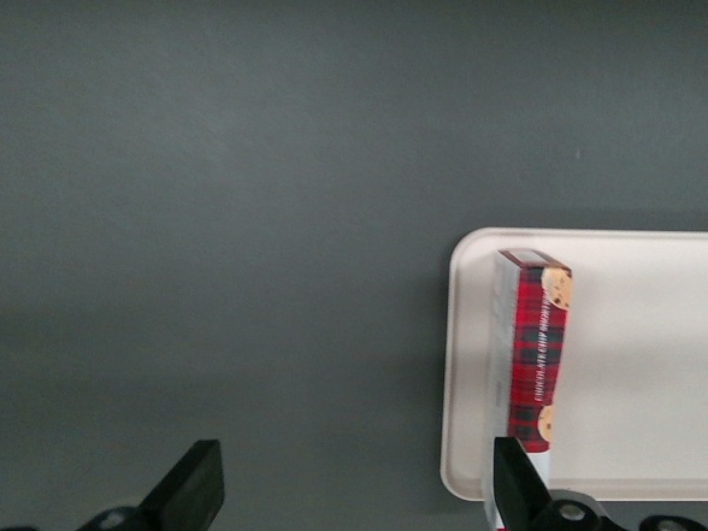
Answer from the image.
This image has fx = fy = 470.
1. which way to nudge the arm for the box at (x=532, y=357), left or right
right
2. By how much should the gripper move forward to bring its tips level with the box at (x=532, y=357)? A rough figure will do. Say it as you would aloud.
fourteen centimetres
